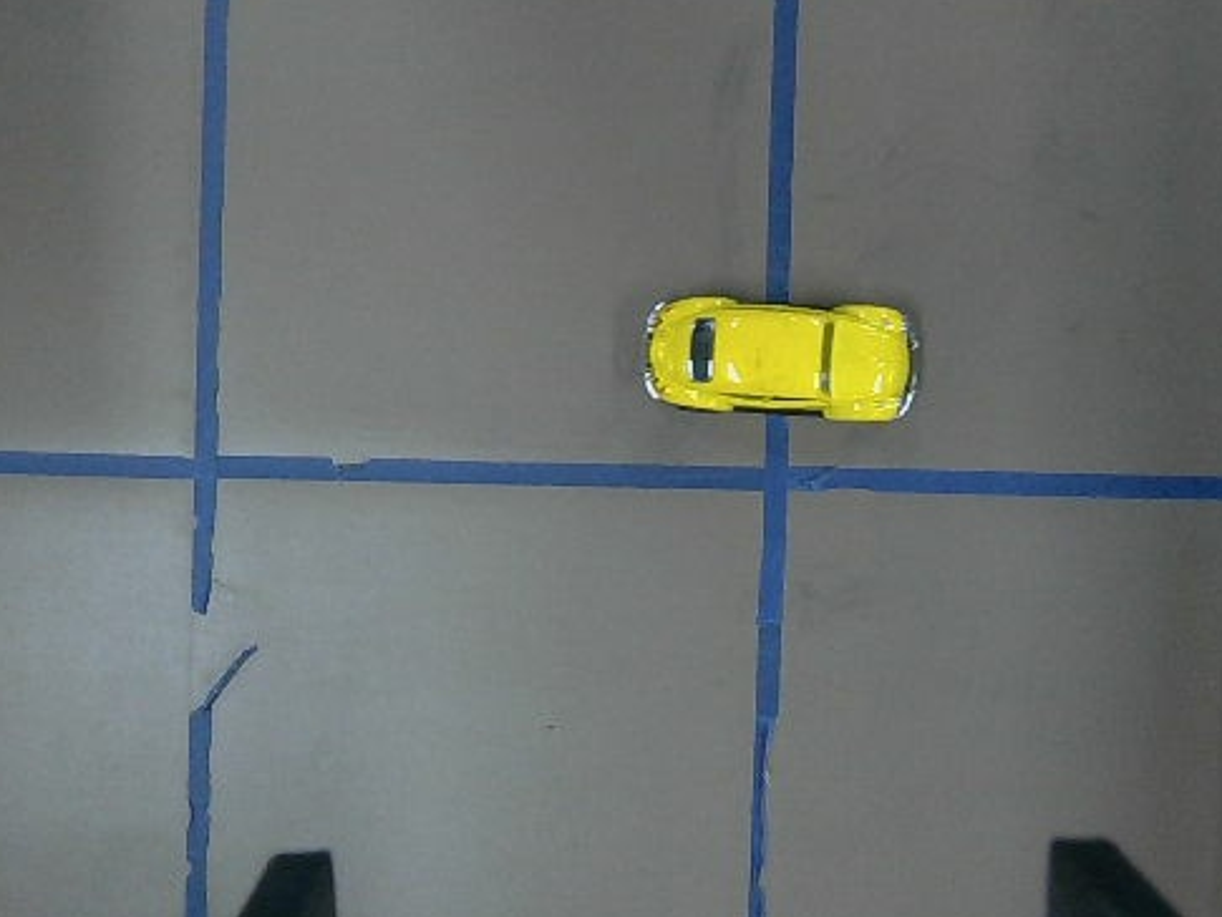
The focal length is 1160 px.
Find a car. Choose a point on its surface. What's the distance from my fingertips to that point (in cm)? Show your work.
Where the fingertips would meet: pixel (686, 878), depth ≈ 16.0 cm
Car: pixel (724, 353), depth ≈ 48.2 cm
Forward = object depth - fingertip depth = 48.2 - 16.0 = 32.2 cm
Right of the fingertips ≈ 3.8 cm
Down from the fingertips ≈ -9.6 cm
Straight-line distance = √(forward² + right² + down²) = √(32.2² + 3.8² + (-9.6)²) = 33.8 cm
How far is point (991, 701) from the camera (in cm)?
50.1
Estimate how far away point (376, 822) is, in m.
0.510
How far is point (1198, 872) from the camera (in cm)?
50.0
